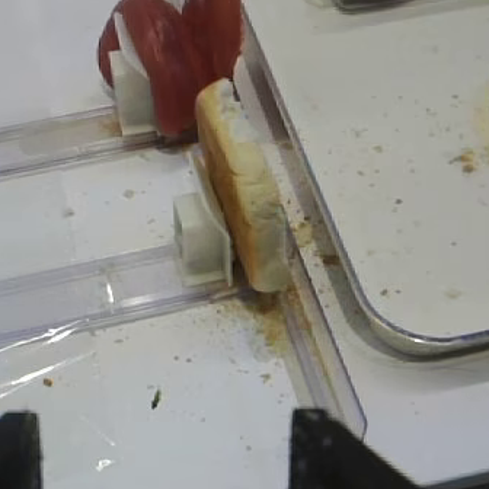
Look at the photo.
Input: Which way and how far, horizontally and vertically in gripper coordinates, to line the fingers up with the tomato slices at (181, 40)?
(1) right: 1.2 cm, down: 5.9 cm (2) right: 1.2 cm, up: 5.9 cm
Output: (2)
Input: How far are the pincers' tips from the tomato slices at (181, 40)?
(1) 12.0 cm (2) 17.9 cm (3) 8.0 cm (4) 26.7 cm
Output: (4)
